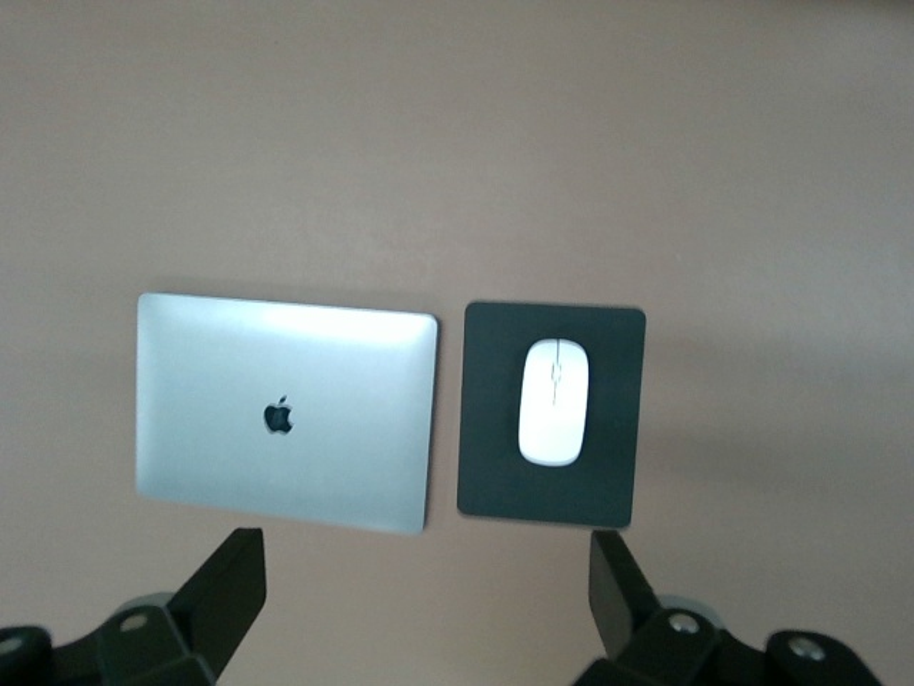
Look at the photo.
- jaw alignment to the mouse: Right: 9.6 centimetres, then up: 1.3 centimetres.
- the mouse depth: 50.0 centimetres.
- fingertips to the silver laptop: 41.4 centimetres.
